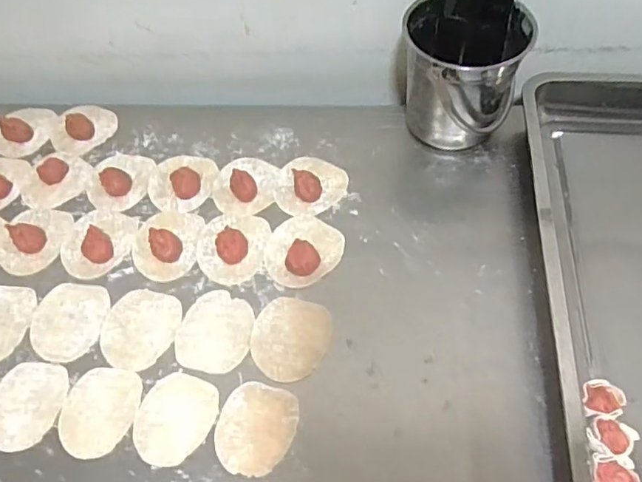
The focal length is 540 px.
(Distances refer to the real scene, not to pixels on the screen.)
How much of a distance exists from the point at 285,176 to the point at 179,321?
0.21 m

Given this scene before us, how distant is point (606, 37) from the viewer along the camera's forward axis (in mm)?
656

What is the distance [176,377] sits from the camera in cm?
51.3

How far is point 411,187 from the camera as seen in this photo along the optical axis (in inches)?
24.32

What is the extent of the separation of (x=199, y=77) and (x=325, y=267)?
377mm

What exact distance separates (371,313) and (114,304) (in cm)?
26.5

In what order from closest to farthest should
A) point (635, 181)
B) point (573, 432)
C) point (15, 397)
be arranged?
point (573, 432) < point (15, 397) < point (635, 181)

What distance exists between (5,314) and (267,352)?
278 mm

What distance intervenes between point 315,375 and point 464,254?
0.20 meters

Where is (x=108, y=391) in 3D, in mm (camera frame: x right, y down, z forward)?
(-199, 141, 508)

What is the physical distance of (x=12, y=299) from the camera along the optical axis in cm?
56.7

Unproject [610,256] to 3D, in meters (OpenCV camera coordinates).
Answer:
(0.299, 0.016, 0.561)

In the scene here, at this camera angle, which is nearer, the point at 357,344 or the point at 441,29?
the point at 357,344

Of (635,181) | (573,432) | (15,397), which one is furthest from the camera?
(635,181)

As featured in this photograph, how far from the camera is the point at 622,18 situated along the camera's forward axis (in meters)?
0.64

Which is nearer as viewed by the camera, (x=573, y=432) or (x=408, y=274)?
(x=573, y=432)

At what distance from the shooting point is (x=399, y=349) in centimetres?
51.7

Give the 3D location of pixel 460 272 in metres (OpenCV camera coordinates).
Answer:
(0.143, 0.032, 0.556)

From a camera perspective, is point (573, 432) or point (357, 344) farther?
point (357, 344)

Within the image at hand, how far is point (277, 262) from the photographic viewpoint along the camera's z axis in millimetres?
571

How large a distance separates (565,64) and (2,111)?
709mm

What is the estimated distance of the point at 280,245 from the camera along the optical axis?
0.58m

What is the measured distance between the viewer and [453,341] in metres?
0.52
